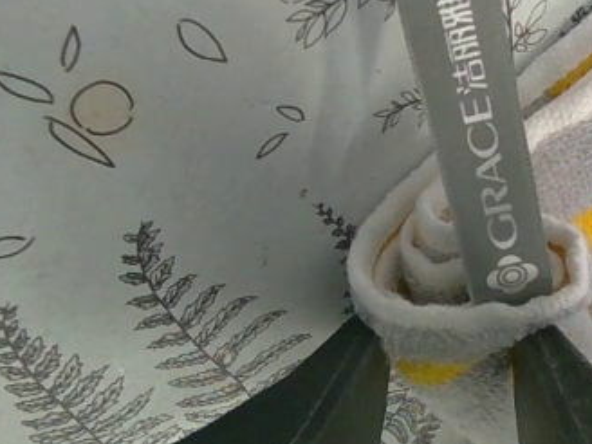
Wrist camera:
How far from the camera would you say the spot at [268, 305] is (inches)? It's roughly 5.2 inches from the lens.
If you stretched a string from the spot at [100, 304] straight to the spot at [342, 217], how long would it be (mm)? About 39 millimeters apart.
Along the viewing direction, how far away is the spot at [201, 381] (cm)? 13.6 centimeters from the camera.
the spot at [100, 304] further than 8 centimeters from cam Yes.
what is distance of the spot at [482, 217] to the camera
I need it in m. The spot at [482, 217] sits about 0.114 meters away.
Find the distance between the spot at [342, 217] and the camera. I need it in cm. Around 13.0 centimeters.
